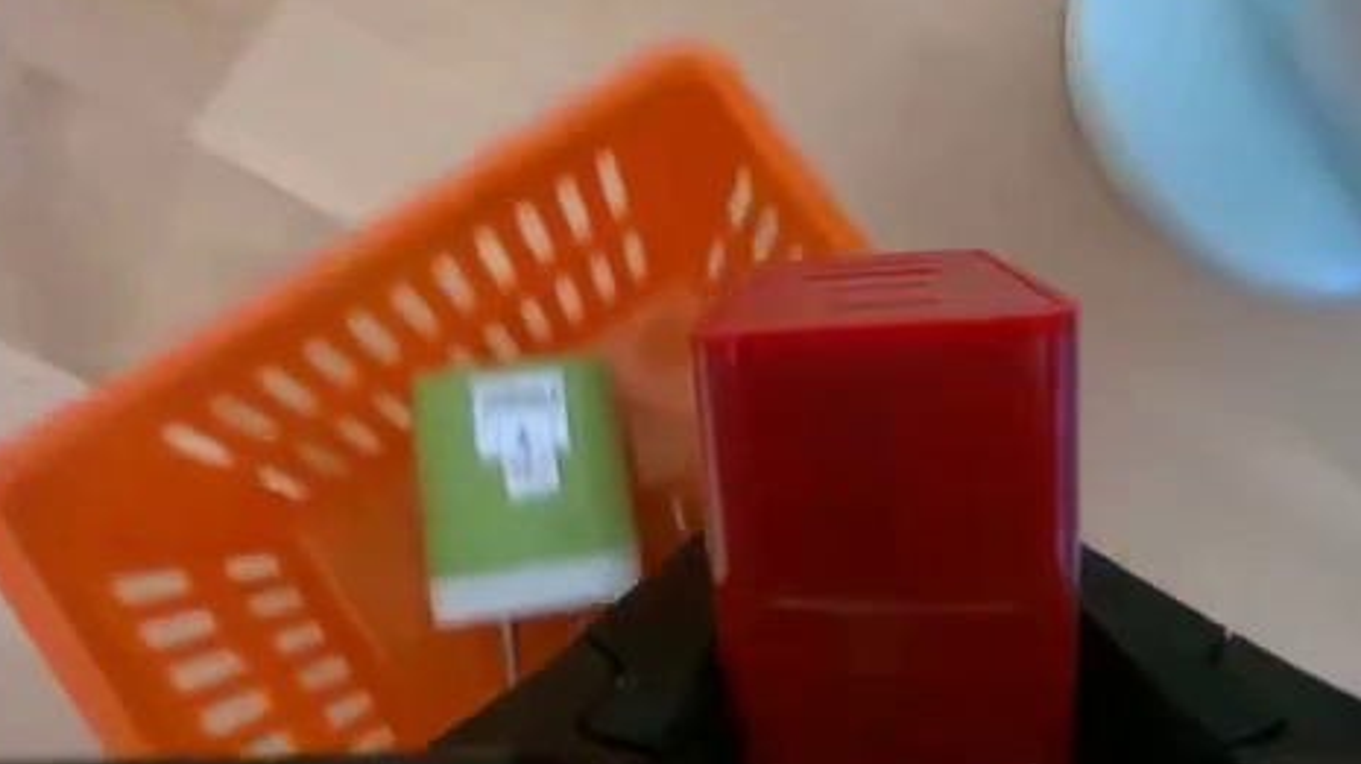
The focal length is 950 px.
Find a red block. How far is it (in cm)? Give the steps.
Pixel: (885, 461)
Endpoints: (718, 588), (1078, 588)
Apparent size = 1078 - 718 = 360 px
Real size ~ 2.6 cm
Distance = focal length * real size / apparent size = 950 * 2.6 / 360 = 6.9 cm
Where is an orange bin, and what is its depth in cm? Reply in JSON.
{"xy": [188, 519], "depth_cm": 13.8}
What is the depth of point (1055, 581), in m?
0.067
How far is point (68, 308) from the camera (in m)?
0.173
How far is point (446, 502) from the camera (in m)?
0.142
